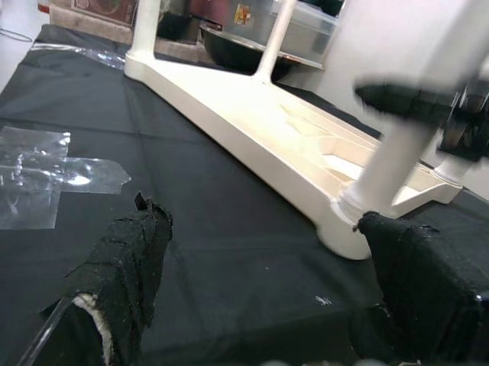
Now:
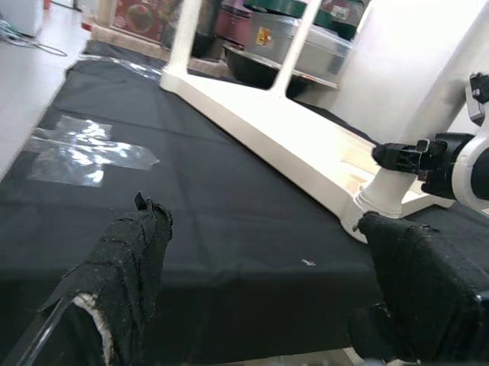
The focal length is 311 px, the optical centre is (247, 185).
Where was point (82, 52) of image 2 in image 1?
[35, 40]
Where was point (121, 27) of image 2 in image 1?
[84, 8]
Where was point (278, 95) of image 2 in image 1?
[262, 81]
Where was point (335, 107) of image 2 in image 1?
[320, 89]
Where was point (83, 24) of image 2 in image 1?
[40, 6]
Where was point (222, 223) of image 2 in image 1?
[211, 257]
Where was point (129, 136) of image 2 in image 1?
[93, 148]
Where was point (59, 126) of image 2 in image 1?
[1, 142]
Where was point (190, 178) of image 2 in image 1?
[169, 197]
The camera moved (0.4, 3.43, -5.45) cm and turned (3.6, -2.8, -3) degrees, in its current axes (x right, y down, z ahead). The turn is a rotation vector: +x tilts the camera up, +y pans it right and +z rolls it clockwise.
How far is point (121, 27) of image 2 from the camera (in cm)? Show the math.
Same point in image 1: (84, 8)
Lens distortion: small
With the camera's turn undone = (84, 8) rotated by (-3.6, 2.8, 3) degrees = (116, 29)
Parallax in x = 116 - 121 = -5 px, too small to triangulate
Depth by eye ≈ 110.7 cm
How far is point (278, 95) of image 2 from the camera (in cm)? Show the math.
Same point in image 1: (262, 81)
Lens distortion: small
With the camera's turn undone = (262, 81) rotated by (-3.6, 2.8, 3) degrees = (282, 103)
Parallax in y = 103 - 95 = 8 px, too small to triangulate
Depth by eye ≈ 85.8 cm
